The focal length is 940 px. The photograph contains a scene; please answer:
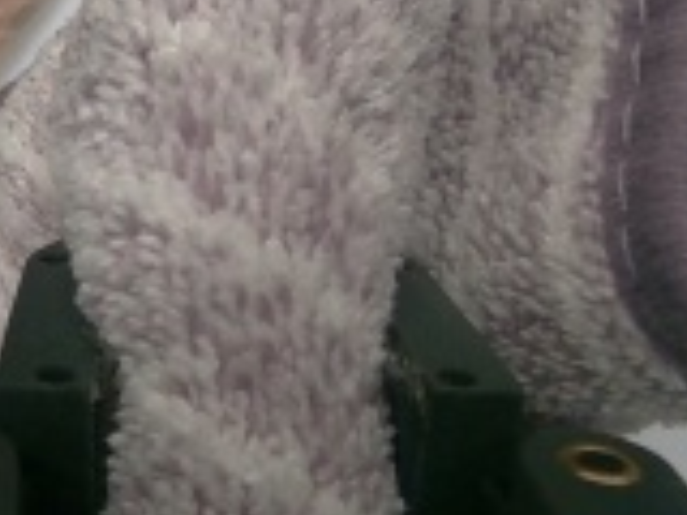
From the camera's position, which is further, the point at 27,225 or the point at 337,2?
the point at 27,225

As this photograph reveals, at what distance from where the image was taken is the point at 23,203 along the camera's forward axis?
0.117 metres

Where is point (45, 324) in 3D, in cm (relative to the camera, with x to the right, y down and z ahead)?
(-2.8, 0.6, 8.3)

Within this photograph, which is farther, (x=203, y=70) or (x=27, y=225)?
(x=27, y=225)

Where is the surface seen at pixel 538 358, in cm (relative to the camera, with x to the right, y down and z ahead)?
(2.0, 1.1, 10.7)

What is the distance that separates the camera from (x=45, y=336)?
0.265 ft

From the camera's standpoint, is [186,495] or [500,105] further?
[500,105]

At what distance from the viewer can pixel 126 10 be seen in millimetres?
86

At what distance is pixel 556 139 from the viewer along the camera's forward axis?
0.104 meters

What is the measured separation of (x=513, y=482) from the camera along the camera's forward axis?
0.251 ft

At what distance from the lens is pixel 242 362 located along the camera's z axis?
0.081 metres

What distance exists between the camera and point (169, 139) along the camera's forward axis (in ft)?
0.276

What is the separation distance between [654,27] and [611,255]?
23 mm

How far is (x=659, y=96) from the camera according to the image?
0.334 ft

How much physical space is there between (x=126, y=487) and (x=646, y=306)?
0.056m

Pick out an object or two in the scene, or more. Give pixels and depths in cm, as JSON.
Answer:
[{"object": "cloth", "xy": [242, 328], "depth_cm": 8.2}]

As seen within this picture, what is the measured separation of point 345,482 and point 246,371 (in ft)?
0.042

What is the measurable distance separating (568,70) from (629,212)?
0.62 inches
